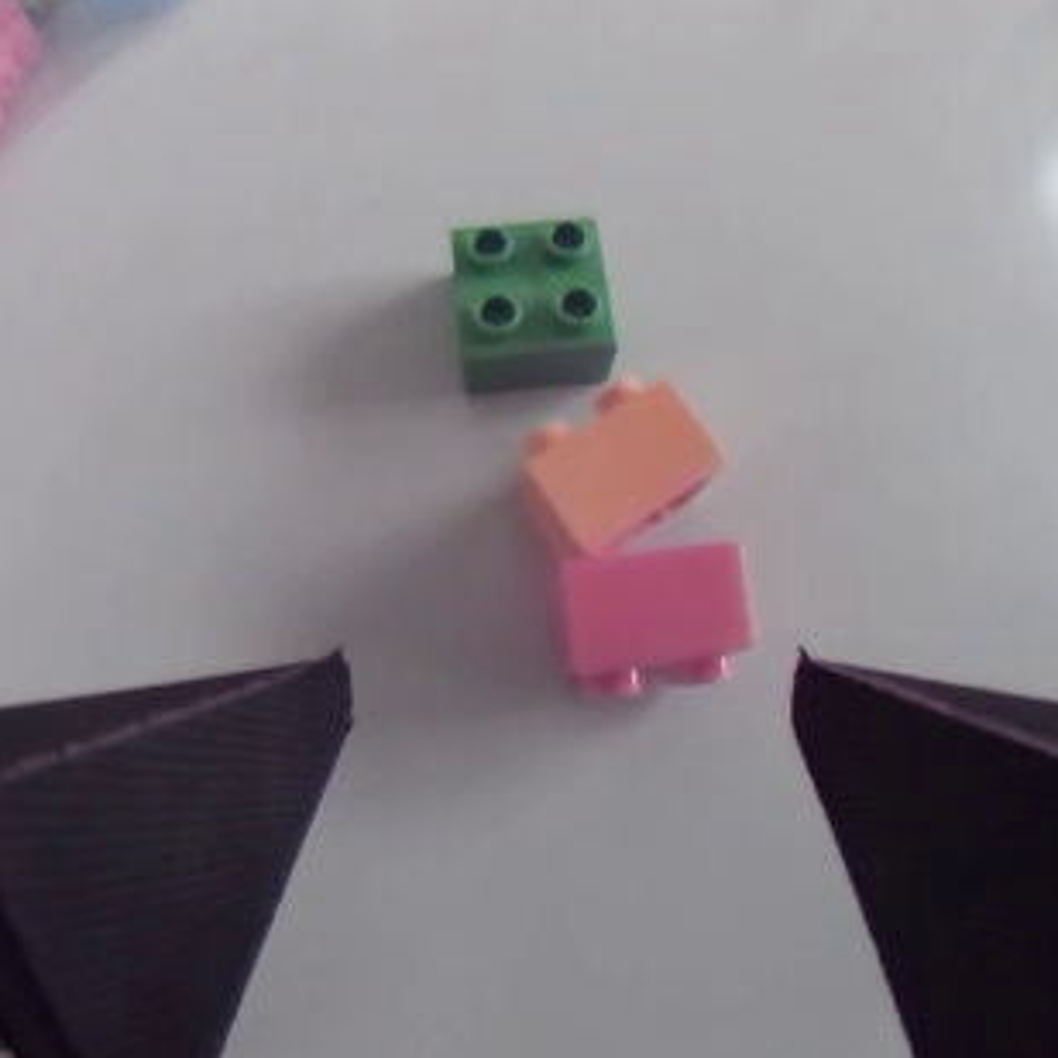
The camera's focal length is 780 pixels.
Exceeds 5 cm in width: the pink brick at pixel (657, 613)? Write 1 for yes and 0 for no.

0

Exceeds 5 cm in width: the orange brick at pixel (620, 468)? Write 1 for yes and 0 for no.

0

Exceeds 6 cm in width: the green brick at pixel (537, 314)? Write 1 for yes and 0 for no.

0

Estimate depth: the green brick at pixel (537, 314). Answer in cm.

approximately 15.3 cm

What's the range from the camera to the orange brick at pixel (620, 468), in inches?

approximately 5.3 in

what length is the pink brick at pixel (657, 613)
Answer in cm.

approximately 3.1 cm

